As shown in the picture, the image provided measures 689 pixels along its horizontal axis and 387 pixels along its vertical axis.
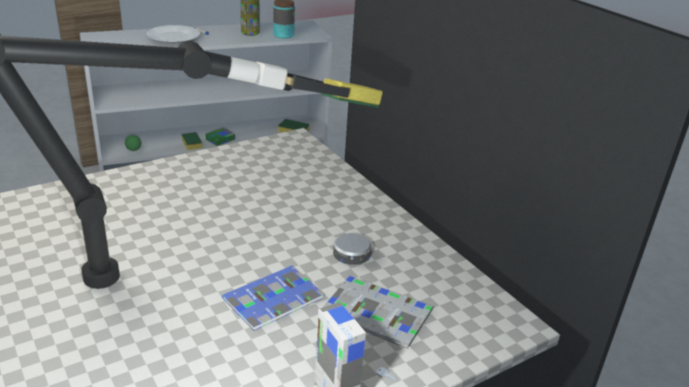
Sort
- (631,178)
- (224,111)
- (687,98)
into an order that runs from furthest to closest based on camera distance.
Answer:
(224,111) → (631,178) → (687,98)

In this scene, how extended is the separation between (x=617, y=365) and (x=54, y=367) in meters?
2.149

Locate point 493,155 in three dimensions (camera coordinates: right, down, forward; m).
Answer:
(0.361, -0.091, 1.636)

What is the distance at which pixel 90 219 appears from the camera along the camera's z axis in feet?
4.265

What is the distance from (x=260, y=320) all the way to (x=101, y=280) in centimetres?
34.2

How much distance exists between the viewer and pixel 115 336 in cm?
127.2

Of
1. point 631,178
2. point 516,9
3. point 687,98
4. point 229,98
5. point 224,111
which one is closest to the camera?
point 687,98

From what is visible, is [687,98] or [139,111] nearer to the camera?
[687,98]

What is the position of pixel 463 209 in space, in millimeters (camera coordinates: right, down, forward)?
(314, 43, 1784)

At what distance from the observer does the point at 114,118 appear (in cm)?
262.4

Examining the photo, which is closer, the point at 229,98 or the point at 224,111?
the point at 229,98

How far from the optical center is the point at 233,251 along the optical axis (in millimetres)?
1521

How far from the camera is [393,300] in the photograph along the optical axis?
54.87 inches

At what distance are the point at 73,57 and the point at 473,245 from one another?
1085mm

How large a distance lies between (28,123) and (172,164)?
2.231ft

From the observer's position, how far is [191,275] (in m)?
1.440

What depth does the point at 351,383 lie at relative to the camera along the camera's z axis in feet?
3.657

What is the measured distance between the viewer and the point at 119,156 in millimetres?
2503

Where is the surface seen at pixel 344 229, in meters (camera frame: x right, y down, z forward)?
(0.000, 0.087, 1.623)

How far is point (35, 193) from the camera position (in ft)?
5.503

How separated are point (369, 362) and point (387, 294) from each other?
19.2cm

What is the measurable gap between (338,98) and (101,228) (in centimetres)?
54.3
